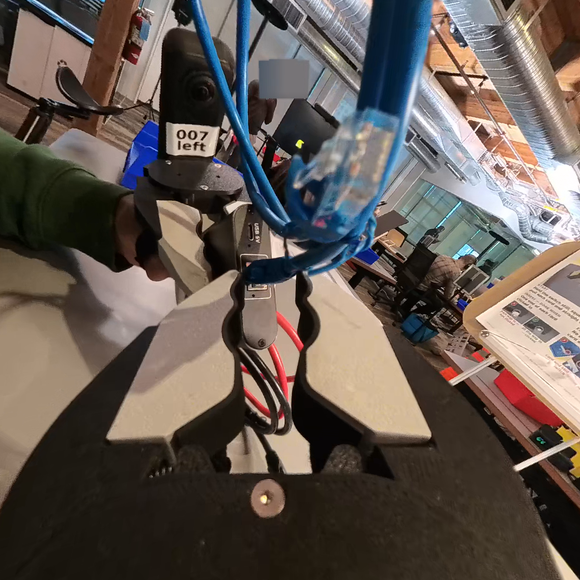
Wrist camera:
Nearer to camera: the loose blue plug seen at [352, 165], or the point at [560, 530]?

the loose blue plug seen at [352, 165]

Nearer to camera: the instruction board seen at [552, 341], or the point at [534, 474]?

the instruction board seen at [552, 341]

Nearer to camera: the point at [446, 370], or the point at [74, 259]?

the point at [74, 259]

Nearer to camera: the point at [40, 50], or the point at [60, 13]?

the point at [40, 50]

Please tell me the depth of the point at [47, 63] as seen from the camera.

9.1 feet

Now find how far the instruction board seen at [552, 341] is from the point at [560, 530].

4.4 feet

